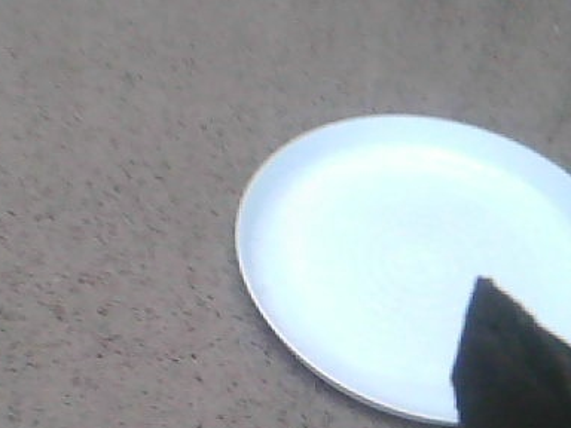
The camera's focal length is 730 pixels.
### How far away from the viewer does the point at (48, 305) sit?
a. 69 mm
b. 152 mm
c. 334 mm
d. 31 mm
c

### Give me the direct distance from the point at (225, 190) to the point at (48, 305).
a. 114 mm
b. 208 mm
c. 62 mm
a

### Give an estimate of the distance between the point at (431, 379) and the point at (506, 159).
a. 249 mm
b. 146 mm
b

